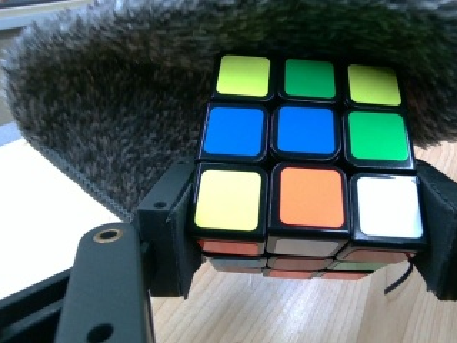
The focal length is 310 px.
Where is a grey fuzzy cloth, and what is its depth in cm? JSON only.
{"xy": [109, 66], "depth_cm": 12.7}
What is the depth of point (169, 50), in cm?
11.8
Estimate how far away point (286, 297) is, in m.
0.19
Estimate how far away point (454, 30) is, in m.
0.10
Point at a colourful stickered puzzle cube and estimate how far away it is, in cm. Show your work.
Location: (306, 209)
Edge pixels: (197, 161), (415, 176)
Size in the image = sqrt((415 - 197)^2 + (176 - 161)^2) = 219 px
Real size ≈ 6.1 cm
Distance from the camera = focal length * real size / size in the image = 310 * 6.1 / 219 = 8.6 cm
